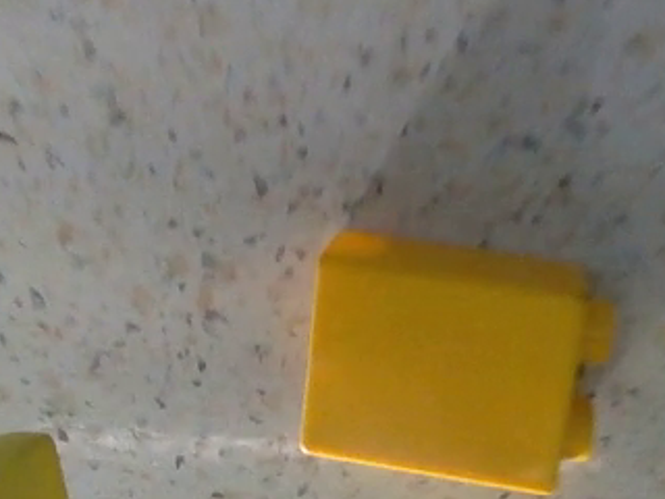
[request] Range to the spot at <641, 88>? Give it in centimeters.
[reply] 11.6 cm
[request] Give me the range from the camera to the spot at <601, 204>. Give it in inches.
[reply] 4.8 in
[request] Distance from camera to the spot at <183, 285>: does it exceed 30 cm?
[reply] no
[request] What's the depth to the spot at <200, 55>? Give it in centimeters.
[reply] 12.8 cm
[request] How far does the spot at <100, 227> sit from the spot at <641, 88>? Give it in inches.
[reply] 3.5 in
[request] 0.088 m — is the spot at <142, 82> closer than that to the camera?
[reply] no
